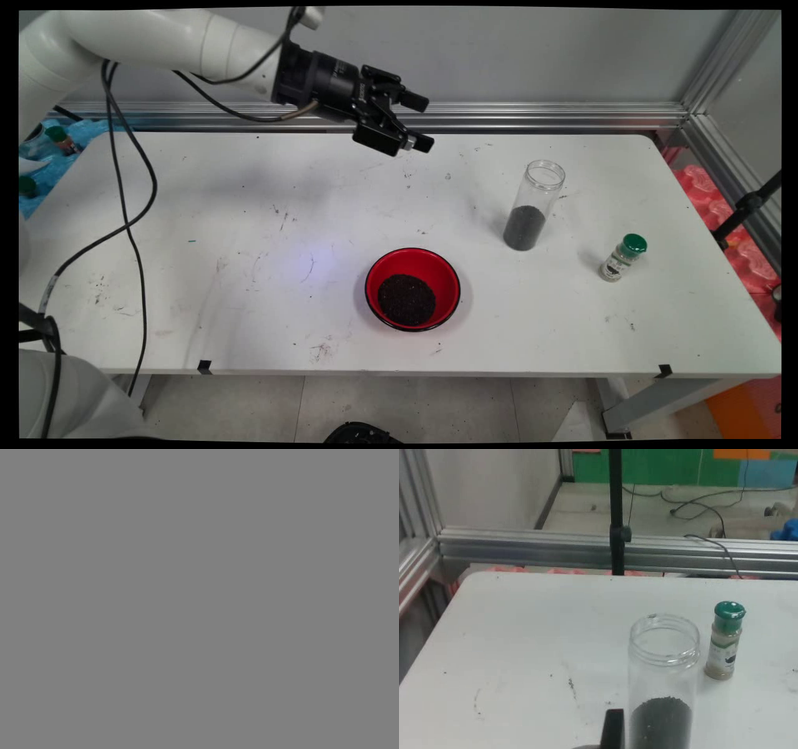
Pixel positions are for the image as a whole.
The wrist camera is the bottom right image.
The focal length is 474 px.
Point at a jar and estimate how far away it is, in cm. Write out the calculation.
Position in the image: (664, 694)
Edge pixels: (627, 694), (694, 697)
Size in pixels = √((694 - 627)² + (697 - 694)²) = 67 px
Real size ≈ 6.3 cm
Depth = focal length × real size / size in pixels = 474 × 6.3 / 67 = 44.6 cm
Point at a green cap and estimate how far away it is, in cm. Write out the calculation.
Position in the image: (730, 613)
Edge pixels: (721, 631), (733, 602)
Size in pixels = √((733 - 721)² + (631 - 602)²) = 31 px
Real size ≈ 4.0 cm
Depth = focal length × real size / size in pixels = 474 × 4.0 / 31 = 61.2 cm
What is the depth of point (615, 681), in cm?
61.8
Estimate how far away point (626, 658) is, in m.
0.651
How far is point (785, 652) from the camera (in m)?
0.671
